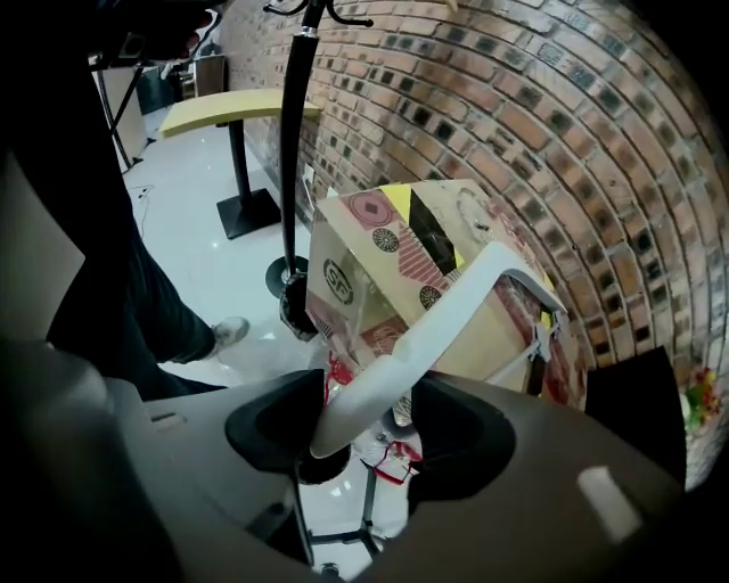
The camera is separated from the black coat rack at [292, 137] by 310 millimeters.
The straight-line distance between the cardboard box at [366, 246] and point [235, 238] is 1159 millimeters.
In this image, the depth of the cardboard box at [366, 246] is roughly 129 millimeters.
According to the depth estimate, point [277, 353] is 749 millimeters from the camera.
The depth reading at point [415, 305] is 122 millimeters.
